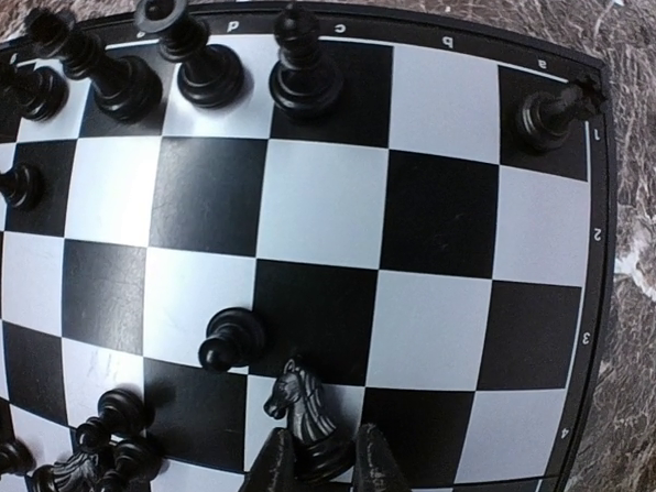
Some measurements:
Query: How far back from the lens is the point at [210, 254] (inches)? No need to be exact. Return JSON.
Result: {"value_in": 4}
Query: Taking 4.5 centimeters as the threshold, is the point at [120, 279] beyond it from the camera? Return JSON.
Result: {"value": true}
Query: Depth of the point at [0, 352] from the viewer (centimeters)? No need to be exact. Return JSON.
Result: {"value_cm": 10}
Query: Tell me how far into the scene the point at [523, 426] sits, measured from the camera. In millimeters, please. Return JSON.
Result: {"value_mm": 94}
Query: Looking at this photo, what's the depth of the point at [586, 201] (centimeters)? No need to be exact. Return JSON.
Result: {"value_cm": 9}
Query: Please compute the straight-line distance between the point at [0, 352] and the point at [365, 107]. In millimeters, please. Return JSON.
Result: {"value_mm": 150}
